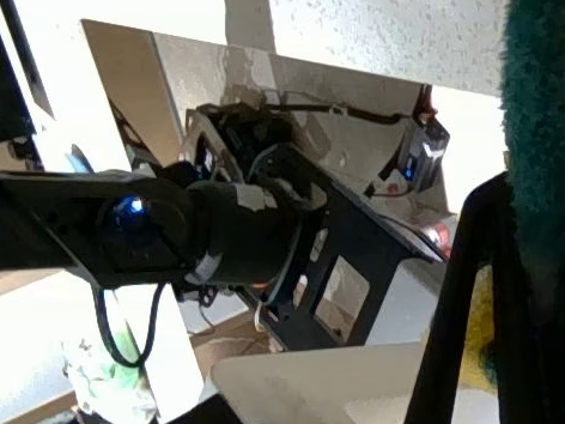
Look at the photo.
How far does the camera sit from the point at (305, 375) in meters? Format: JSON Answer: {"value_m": 0.36}
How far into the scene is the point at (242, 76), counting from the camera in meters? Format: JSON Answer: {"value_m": 2.76}
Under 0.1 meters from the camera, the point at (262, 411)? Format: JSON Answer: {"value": false}
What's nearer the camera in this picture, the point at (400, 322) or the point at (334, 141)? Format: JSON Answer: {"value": "point at (400, 322)"}
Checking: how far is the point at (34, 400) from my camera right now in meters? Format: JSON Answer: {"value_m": 3.31}
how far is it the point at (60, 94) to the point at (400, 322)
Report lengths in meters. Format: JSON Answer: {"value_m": 0.94}
